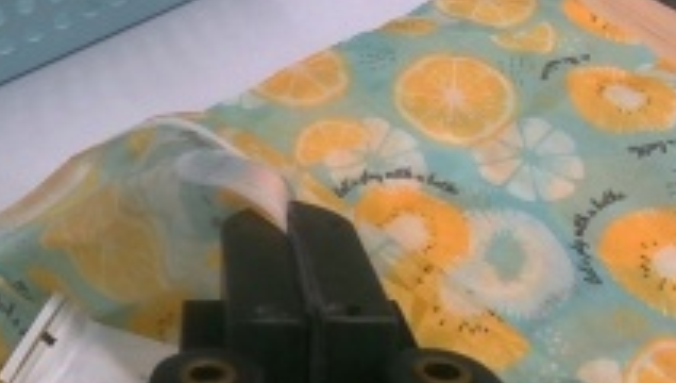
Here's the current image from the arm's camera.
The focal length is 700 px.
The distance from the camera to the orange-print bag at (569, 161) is 11.8 in.
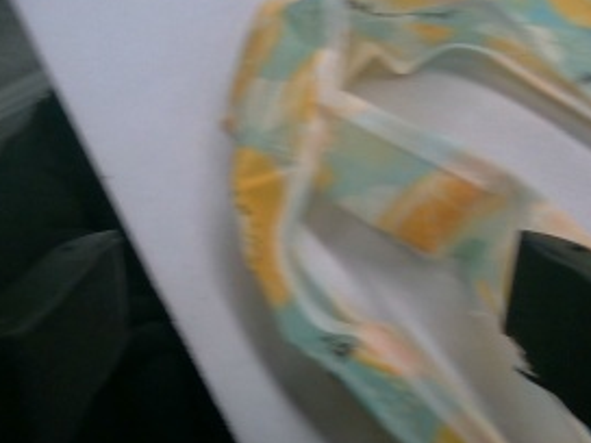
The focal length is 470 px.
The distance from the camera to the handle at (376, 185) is 5.1 in.
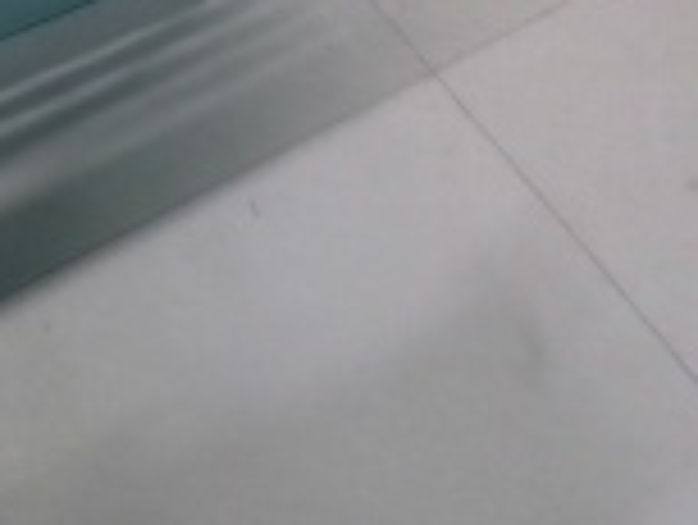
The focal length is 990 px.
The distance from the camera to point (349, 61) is 6.8 in.
